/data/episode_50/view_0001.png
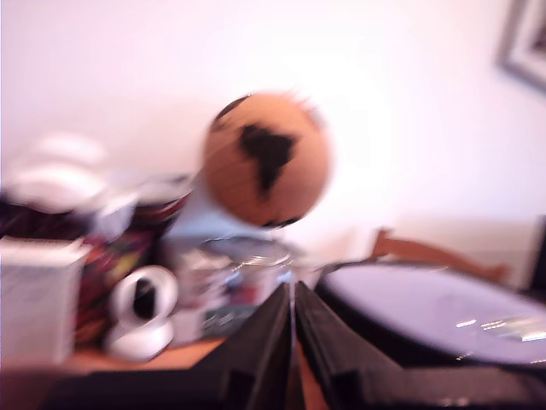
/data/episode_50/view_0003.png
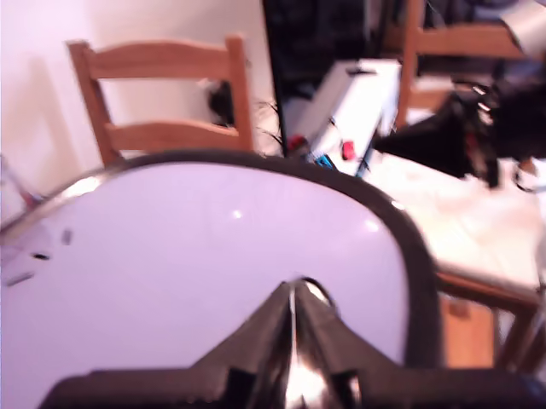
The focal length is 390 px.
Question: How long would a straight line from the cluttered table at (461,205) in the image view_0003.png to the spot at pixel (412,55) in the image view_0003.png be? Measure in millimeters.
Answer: 375 millimetres

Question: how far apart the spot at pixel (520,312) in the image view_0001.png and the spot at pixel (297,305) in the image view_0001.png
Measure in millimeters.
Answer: 314 millimetres

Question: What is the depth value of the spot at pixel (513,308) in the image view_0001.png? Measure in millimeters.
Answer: 345 millimetres

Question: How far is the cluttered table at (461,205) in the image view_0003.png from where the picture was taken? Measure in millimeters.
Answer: 832 millimetres

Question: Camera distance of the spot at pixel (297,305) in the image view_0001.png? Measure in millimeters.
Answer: 112 millimetres

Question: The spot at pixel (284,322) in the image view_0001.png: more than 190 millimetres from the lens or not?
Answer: No

